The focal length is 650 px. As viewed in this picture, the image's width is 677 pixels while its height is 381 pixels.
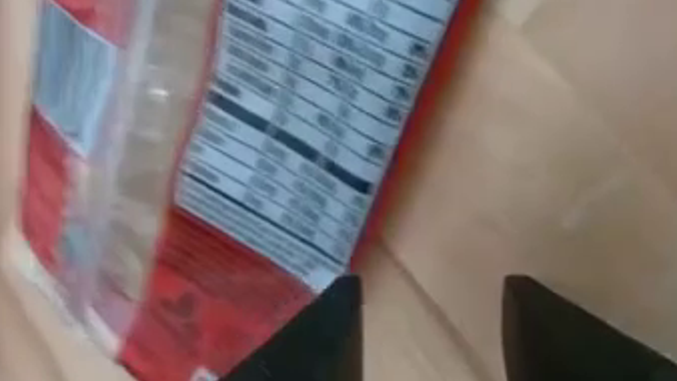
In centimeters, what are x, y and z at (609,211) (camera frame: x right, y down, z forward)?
(4.3, 0.3, 9.9)

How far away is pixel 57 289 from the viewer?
0.20 meters

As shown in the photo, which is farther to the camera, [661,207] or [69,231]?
[69,231]

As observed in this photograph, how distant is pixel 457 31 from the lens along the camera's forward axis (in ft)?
0.36

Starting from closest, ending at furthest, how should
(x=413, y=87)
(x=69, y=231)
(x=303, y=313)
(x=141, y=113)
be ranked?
(x=303, y=313) < (x=413, y=87) < (x=141, y=113) < (x=69, y=231)

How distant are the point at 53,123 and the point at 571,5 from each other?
0.14 meters

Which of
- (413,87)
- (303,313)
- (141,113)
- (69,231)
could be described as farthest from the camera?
(69,231)

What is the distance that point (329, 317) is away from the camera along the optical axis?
0.286ft

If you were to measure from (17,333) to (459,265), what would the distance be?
17.0cm

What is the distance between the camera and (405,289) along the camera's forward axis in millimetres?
126

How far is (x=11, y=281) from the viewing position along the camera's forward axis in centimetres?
21.9

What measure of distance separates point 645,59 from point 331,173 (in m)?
0.06

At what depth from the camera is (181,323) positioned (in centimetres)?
16.1

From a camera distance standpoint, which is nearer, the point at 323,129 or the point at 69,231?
the point at 323,129

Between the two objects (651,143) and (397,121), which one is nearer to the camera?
(651,143)

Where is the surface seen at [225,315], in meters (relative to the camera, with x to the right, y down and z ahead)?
(-0.026, 0.029, 0.151)

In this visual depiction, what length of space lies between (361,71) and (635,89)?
0.156 feet

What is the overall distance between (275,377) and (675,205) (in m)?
0.06

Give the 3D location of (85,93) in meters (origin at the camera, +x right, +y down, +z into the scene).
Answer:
(-0.062, -0.024, 0.164)

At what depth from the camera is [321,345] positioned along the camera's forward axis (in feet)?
0.25

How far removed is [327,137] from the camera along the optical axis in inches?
4.95

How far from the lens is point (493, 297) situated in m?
0.12

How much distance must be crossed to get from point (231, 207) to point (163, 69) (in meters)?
0.04
